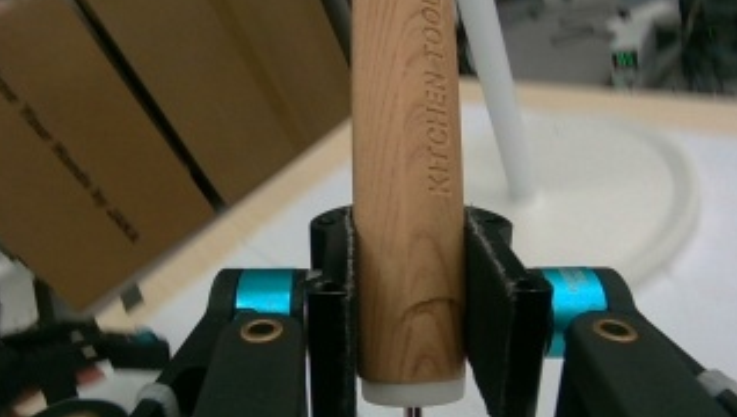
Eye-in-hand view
**How far from the camera would you say the surface at <114, 211> is? I need it in cm. Round it. Leave out the unit.**
178

**How far does the surface at <645, 230> lie from the point of view of this shot? I need it in cm. Round it. Leave out the unit.**
29

**What is the distance between the camera and the surface at <311, 188>? I need it in cm. Round it. Leave out the unit.**
51

